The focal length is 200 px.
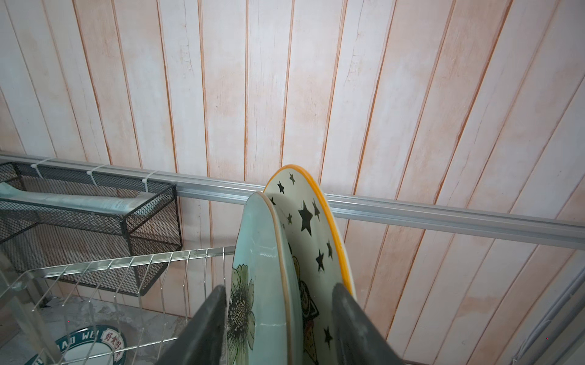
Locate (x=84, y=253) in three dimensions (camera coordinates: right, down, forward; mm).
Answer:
(-510, 179, 532)

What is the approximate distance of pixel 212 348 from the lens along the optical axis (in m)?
0.08

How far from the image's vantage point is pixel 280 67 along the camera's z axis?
33.2 cm

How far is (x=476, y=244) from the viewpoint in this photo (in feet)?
1.26

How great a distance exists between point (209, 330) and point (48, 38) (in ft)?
1.79

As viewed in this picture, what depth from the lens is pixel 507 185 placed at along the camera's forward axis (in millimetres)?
347

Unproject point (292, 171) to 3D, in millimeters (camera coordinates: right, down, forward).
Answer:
(11, -7, 178)

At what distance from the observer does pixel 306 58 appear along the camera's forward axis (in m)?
0.32

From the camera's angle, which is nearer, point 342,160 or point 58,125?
point 342,160

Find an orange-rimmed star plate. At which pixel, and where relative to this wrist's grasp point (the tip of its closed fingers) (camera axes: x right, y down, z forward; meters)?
(303, 221), offset (0.017, -0.020, 0.064)

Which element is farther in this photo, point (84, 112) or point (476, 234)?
point (84, 112)

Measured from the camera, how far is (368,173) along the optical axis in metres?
0.37

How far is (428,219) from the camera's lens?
36.8 cm

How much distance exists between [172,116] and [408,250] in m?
0.51

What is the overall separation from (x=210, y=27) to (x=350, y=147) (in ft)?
0.96

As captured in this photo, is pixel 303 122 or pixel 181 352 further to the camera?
pixel 303 122

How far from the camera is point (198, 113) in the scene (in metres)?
0.37

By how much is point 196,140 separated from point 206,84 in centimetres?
9.6
